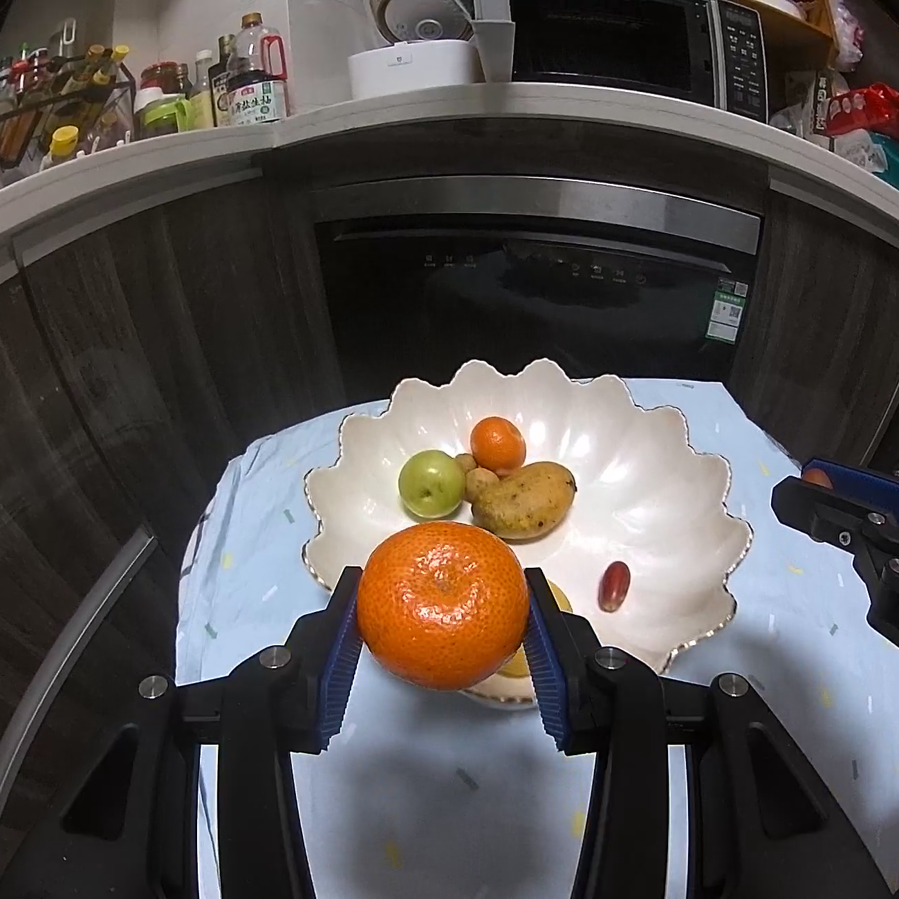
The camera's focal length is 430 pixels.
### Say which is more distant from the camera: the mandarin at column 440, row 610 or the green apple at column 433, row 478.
the green apple

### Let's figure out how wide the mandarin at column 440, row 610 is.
4.1 centimeters

